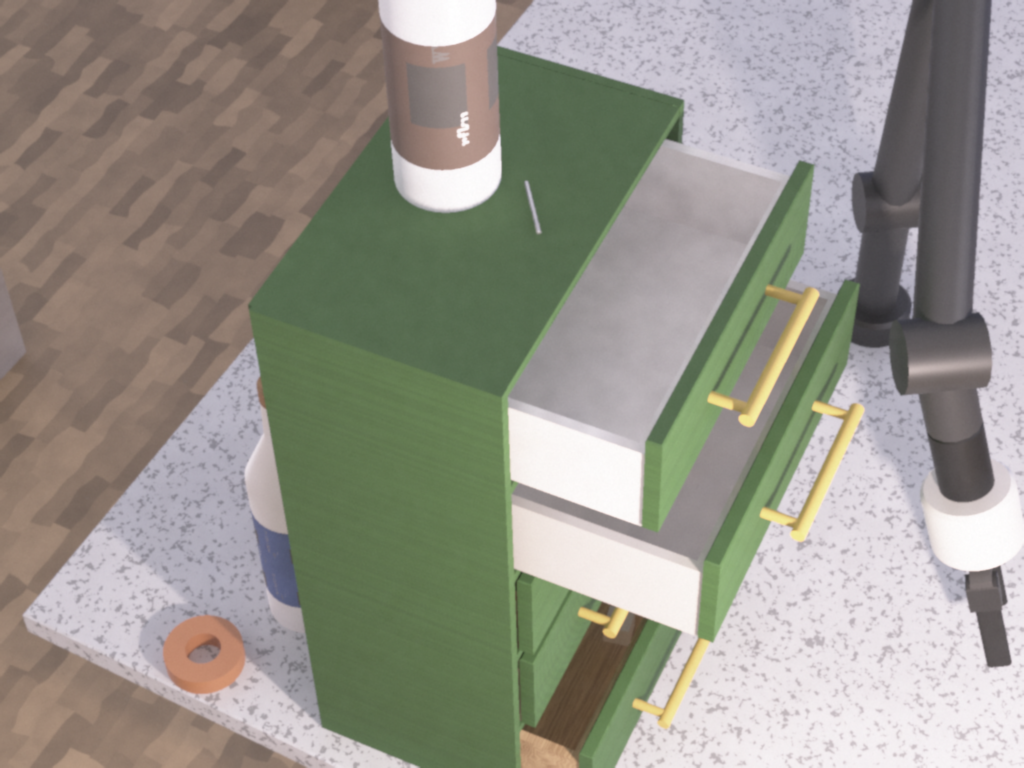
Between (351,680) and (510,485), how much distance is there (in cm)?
36.4

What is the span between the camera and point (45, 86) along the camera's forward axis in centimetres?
343.0

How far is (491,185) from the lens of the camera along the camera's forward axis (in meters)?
1.44

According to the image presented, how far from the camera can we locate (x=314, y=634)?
1664 mm

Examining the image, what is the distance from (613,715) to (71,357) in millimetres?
1584

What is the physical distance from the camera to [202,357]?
302.7 centimetres

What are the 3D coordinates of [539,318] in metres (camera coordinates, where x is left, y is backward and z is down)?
(-0.018, -1.365, -0.044)

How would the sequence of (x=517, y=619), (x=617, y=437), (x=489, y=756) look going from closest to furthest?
(x=617, y=437), (x=517, y=619), (x=489, y=756)

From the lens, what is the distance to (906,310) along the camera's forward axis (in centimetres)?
203.8

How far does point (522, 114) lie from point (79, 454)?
157.4 centimetres

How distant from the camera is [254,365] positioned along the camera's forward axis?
6.743 feet

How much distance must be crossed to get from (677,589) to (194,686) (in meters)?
0.56

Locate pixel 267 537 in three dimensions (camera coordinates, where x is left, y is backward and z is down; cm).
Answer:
(20.8, -174.6, 13.1)

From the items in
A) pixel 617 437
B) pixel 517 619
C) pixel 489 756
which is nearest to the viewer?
pixel 617 437

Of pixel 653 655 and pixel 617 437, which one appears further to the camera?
pixel 653 655

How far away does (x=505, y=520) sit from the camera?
4.661 feet

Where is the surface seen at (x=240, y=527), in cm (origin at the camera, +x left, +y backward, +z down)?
(25.5, -192.4, 13.5)

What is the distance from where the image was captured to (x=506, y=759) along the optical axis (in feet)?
5.49

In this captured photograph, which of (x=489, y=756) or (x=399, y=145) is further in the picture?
(x=489, y=756)

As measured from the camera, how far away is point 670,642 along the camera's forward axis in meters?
1.79

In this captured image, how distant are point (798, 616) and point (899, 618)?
0.296ft

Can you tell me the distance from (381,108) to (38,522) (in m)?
0.95
